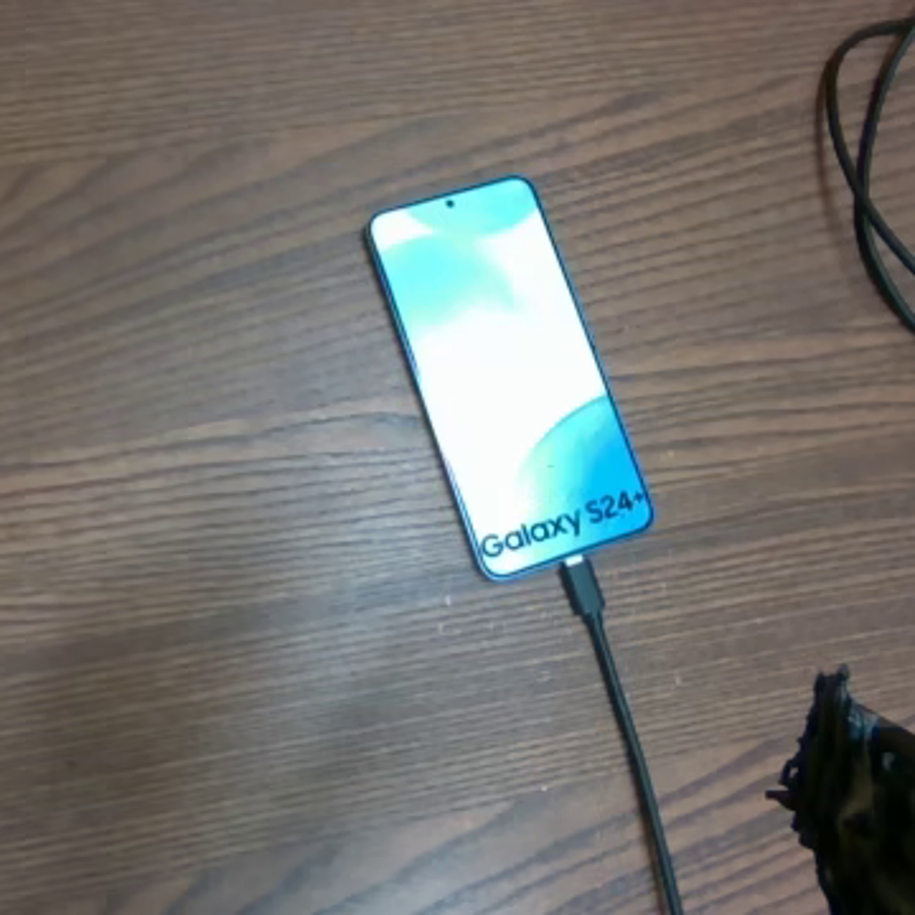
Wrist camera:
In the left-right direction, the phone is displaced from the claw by 0.064 metres to the right.
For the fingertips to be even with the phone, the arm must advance 0.243 metres.
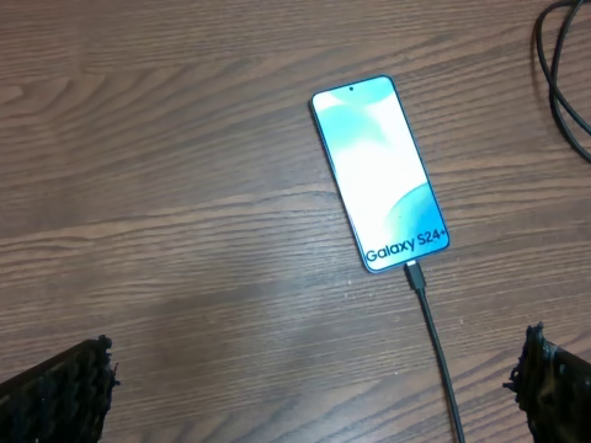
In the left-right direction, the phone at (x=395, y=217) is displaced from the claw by 0.076 metres to the right.
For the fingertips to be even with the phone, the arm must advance 0.225 metres.
